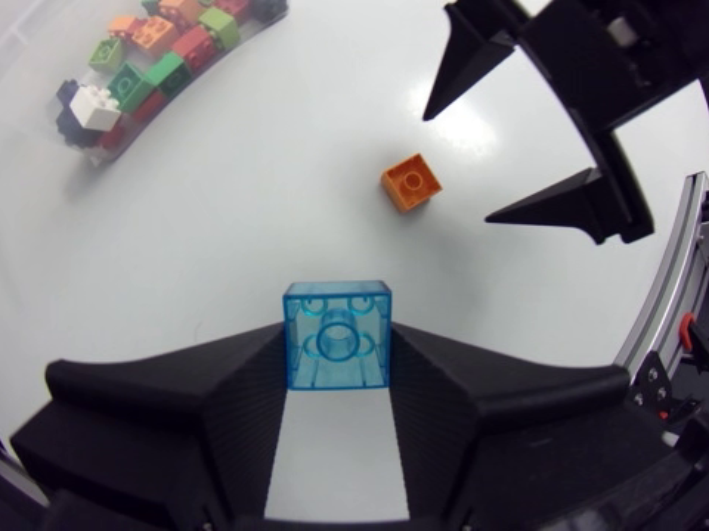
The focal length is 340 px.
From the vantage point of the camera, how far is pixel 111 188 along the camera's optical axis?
231mm

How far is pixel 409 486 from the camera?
0.07 m

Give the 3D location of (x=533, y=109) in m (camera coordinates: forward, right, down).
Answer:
(0.261, 0.174, -0.144)

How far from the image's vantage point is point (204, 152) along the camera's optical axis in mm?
238

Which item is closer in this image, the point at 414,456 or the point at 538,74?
the point at 414,456

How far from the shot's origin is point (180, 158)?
23.7cm

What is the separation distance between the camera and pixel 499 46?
14.3 centimetres

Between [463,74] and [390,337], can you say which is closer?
[390,337]

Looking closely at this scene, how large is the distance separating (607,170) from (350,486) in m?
0.28

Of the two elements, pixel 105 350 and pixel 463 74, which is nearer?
pixel 463 74

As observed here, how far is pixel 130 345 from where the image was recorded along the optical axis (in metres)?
0.23

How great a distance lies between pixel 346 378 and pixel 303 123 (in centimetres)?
21.0

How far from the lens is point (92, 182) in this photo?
22.9cm

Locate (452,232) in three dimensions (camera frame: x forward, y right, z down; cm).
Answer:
(25.0, 7.6, -2.5)

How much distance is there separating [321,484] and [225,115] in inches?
12.48

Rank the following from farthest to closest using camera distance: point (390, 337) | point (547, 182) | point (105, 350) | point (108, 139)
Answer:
point (547, 182)
point (105, 350)
point (108, 139)
point (390, 337)

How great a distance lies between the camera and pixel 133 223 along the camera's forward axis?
0.760ft

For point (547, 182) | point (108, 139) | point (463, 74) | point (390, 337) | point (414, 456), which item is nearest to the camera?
point (414, 456)

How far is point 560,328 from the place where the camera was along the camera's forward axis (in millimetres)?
255

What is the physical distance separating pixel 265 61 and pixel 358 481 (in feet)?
1.21

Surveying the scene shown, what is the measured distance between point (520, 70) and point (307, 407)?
1.193 feet

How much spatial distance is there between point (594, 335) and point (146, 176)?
0.43m

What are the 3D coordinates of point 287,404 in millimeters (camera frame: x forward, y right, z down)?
(236, -50, 107)
